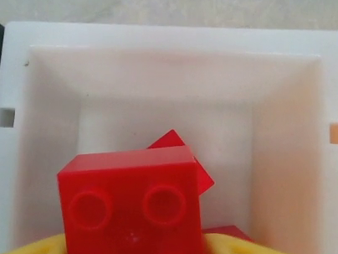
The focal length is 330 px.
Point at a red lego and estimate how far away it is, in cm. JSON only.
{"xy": [130, 235], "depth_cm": 7.8}
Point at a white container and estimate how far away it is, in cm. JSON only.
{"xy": [167, 38], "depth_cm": 11.3}
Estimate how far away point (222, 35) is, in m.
0.112
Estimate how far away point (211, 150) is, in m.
0.182
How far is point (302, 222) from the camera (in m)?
0.117
